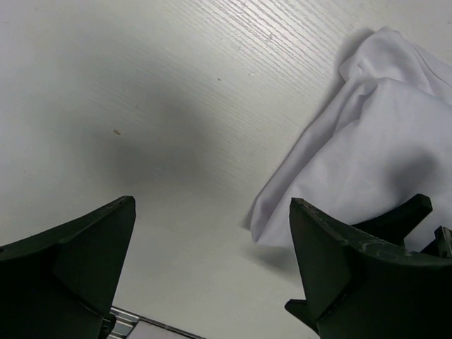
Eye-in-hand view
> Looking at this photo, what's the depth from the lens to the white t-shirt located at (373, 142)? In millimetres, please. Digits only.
268
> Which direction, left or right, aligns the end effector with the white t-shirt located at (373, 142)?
right
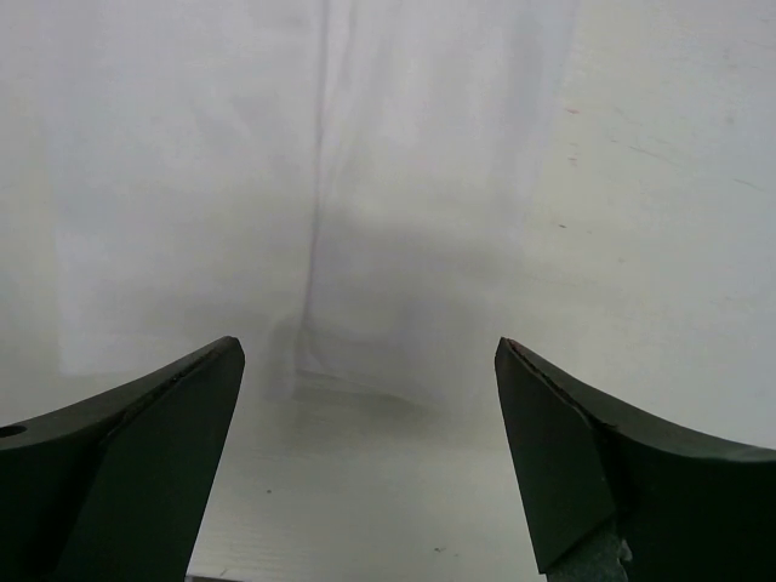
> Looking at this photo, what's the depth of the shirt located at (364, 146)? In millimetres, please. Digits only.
213
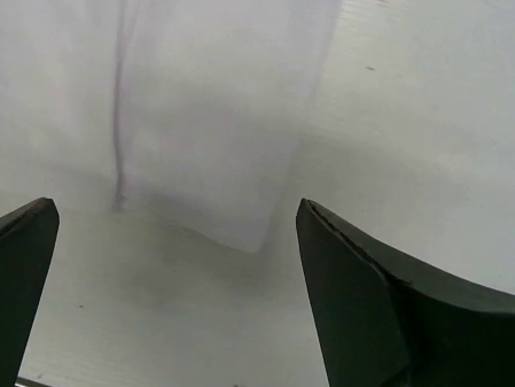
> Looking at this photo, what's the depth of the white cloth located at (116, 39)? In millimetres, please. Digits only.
223
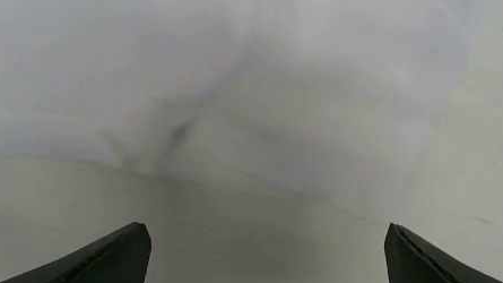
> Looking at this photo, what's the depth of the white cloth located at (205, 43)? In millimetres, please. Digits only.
191
